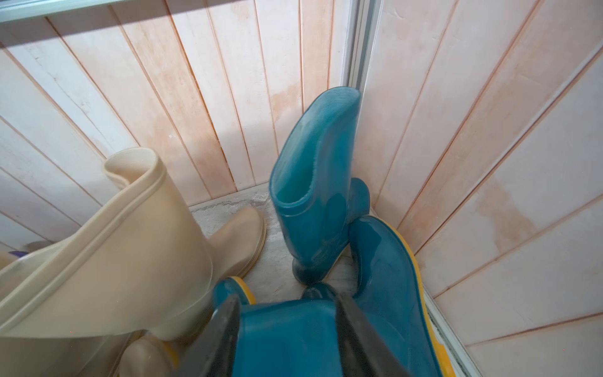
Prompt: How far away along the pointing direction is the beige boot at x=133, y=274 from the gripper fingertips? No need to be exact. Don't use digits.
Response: Seven centimetres.

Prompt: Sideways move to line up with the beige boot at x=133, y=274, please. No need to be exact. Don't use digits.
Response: Left fourteen centimetres.

